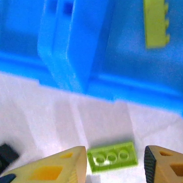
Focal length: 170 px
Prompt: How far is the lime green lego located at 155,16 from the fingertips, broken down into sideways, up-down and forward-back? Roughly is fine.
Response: Right by 0.04 m, up by 0.06 m and forward by 0.13 m

